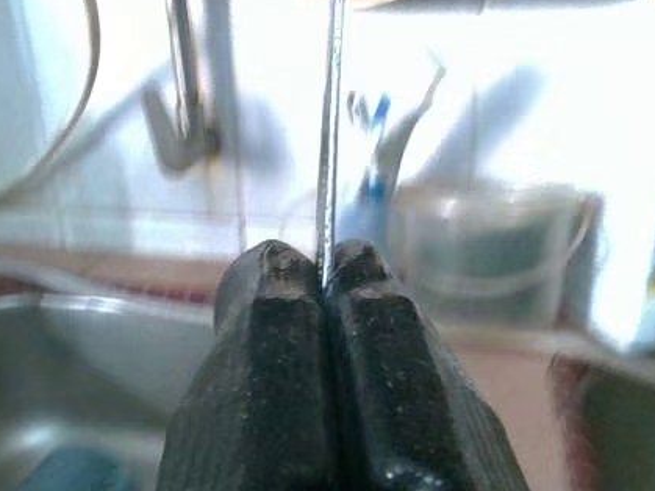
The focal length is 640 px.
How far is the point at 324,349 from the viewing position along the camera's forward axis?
0.229 ft

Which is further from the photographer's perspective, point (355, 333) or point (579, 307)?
point (579, 307)

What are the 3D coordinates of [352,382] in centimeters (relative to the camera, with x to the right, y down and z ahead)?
(0.2, 1.4, 6.5)

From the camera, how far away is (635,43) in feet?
1.236

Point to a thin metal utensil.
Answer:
(333, 55)

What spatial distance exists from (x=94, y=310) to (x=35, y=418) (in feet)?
0.407

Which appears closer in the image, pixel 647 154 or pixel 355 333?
pixel 355 333

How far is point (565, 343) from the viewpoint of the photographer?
16.41 inches

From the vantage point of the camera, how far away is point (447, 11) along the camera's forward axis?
17.96 inches

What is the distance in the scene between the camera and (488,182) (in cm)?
49.2

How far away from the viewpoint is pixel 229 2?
48.5cm

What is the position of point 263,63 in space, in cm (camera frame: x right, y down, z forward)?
(-5.2, -14.6, 49.7)

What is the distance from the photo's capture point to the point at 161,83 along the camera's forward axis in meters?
0.520

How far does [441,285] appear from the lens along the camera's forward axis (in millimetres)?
410

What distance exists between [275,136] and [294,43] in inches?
3.02

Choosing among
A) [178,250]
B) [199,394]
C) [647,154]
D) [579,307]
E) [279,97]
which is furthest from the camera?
[178,250]

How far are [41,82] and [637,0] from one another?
0.476m

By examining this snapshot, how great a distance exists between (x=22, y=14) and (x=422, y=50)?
0.362m
